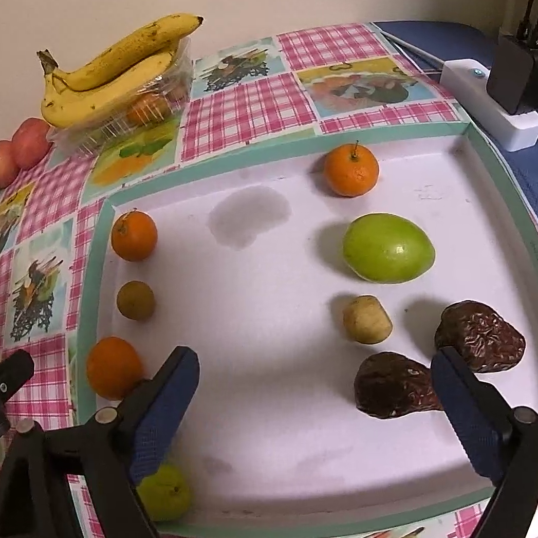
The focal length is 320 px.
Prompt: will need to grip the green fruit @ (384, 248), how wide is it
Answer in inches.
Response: 1.9 in

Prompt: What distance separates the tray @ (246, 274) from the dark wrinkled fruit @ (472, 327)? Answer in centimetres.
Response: 13.4 cm

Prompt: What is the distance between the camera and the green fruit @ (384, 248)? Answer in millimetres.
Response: 156 mm

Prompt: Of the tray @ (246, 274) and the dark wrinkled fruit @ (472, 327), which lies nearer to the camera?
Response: the dark wrinkled fruit

